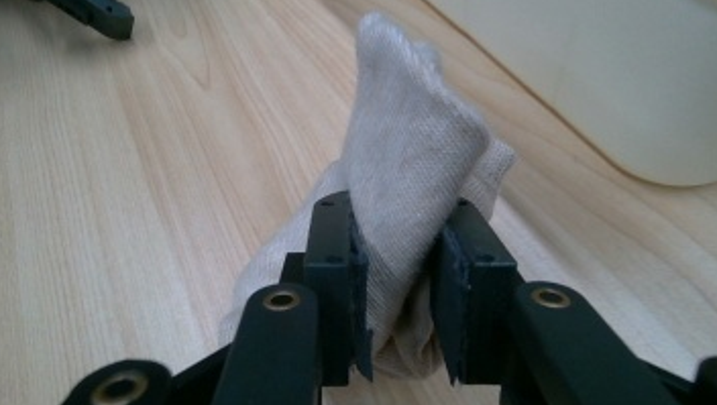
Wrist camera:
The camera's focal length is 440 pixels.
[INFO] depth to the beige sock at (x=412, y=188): 3.4 inches
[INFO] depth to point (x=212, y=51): 9.2 inches
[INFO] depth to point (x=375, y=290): 3.5 inches
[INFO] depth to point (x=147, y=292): 6.6 inches
